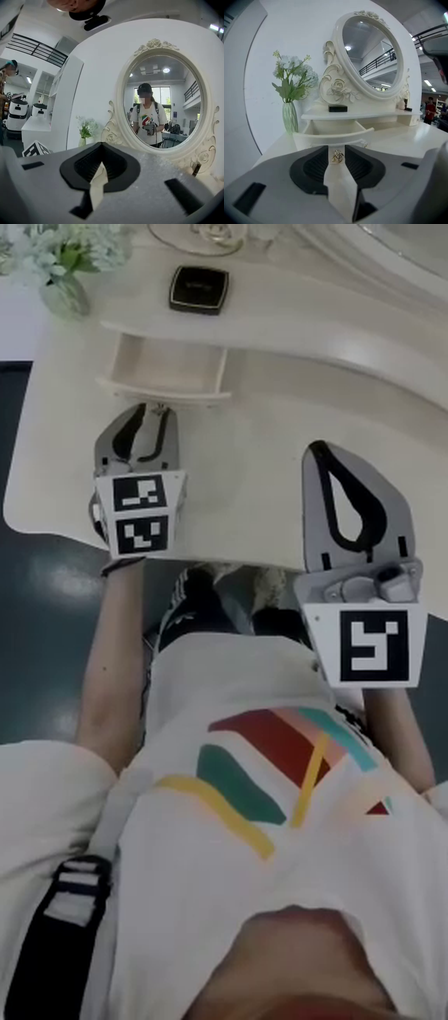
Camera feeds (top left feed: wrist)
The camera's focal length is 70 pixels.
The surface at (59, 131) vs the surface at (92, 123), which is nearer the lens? the surface at (92, 123)
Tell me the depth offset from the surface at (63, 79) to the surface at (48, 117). roughly 29.6 centimeters
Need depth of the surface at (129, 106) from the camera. roughly 38.9 centimeters
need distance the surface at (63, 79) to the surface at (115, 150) roughly 99.9 centimeters
